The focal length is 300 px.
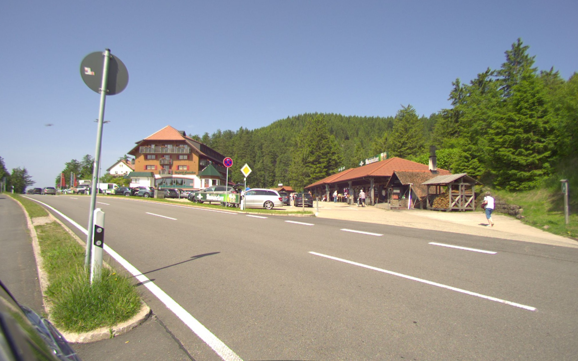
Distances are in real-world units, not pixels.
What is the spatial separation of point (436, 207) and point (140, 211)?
21.8m

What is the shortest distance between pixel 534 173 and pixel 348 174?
29.1 meters

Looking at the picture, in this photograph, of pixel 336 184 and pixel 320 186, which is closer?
pixel 336 184

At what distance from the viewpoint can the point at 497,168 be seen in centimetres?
2289

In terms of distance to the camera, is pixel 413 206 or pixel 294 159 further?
pixel 294 159

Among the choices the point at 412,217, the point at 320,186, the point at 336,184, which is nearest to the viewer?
the point at 412,217

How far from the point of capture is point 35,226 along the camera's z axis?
1105 centimetres

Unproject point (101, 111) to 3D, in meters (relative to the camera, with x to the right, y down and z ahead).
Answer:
(-2.54, -0.92, 4.16)

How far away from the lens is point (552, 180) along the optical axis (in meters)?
18.5

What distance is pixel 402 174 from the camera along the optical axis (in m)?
29.6

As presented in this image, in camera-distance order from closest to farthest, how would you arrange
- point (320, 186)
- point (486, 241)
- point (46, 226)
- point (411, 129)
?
point (486, 241)
point (46, 226)
point (320, 186)
point (411, 129)

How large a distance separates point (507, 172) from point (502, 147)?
1.80m

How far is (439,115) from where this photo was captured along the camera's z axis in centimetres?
6433

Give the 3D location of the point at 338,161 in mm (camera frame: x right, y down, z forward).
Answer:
(13858, -4397, 76483)

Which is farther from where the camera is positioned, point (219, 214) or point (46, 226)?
point (219, 214)

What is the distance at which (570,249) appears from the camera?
321 inches

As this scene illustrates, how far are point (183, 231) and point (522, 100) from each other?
960 inches

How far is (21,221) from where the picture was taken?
41.9ft

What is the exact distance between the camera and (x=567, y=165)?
61.4ft

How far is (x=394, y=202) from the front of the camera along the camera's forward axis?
30.9 m

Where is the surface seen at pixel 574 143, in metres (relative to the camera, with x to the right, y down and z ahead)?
(18.43, -2.19, 19.06)

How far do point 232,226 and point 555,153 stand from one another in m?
22.7

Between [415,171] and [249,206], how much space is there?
21715 millimetres
